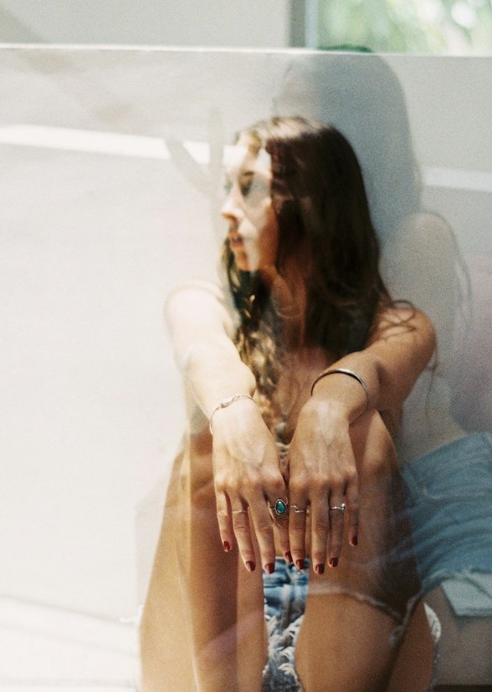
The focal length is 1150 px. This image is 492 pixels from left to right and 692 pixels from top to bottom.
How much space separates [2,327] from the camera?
132cm

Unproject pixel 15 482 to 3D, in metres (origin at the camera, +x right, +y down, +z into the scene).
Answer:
(-0.26, 0.15, 1.33)

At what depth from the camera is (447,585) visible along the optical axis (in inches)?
55.5

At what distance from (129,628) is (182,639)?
6cm

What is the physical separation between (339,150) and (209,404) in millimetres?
317

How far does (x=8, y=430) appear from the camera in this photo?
133 centimetres

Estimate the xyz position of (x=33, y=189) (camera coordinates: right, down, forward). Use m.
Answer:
(-0.24, -0.18, 1.29)

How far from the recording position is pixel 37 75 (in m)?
1.27

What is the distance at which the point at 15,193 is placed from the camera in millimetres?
1289

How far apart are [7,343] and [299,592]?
1.43 ft

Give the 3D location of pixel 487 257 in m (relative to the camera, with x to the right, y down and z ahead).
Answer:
(0.28, -0.10, 1.32)

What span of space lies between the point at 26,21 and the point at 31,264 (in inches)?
10.6

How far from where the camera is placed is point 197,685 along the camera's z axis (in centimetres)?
135

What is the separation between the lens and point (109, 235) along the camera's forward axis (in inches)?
50.7

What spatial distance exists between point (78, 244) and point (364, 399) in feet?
1.19

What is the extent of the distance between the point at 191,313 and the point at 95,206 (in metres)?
0.16

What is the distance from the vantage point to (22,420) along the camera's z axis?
1.33 m

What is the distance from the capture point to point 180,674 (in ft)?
4.48
